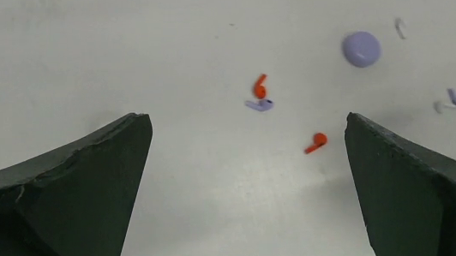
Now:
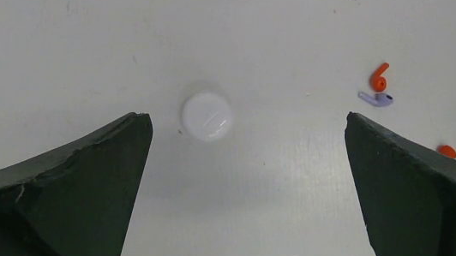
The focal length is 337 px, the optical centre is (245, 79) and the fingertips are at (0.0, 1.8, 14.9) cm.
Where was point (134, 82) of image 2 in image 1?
[35, 124]
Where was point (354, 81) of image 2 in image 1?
[240, 93]
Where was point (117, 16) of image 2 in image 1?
[10, 63]
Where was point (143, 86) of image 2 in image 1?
[45, 126]
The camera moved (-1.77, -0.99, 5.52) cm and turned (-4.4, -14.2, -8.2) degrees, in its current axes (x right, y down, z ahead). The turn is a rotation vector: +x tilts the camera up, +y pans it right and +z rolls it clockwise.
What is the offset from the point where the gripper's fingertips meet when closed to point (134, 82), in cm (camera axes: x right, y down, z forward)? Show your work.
Same point in image 1: (35, 124)
Lens distortion: small
Without the rotation = (35, 124) rotated by (4.4, 14.2, 8.2) degrees = (136, 73)
Shift in y = 73 - 82 = -9 px, too small to triangulate
Estimated depth ≈ 34.6 cm
Right of the camera = (x - centre x) × depth / focal length = (134 - 245) × 34.6 / 337 = -11.4 cm
Down from the camera = (y - centre y) × depth / focal length = (82 - 79) × 34.6 / 337 = 0.3 cm
From the fingertips = (right, down, depth) - fingertips = (-11.4, 0.3, 34.6) - (0.0, 1.8, 14.9) = (-11.4, -1.5, 19.7) cm
Would the fingertips close on that exact spot? no
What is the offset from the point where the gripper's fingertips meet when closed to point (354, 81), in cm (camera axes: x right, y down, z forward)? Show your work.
Same point in image 1: (240, 93)
Lens distortion: small
Without the rotation = (240, 93) rotated by (4.4, 14.2, 8.2) degrees = (325, 72)
Shift in x = 325 - 354 = -29 px
Pixels from centre = 325 - 245 = 80 px
Depth = (focal length × move right - pixels from centre × move ahead) / shift = (337 × (-1.77) - 80 × 5.52) / (-29) = (-596.49 - 441.6) / (-29) = -1038.09 / (-29) = 35.8 cm
Right of the camera = (x - centre x) × depth / focal length = (354 - 245) × 35.8 / 337 = 11.6 cm
Down from the camera = (y - centre y) × depth / focal length = (81 - 79) × 35.8 / 337 = 0.2 cm
From the fingertips = (right, down, depth) - fingertips = (11.6, 0.2, 35.8) - (0.0, 1.8, 14.9) = (11.6, -1.6, 20.9) cm
Would the fingertips close on that exact spot? no
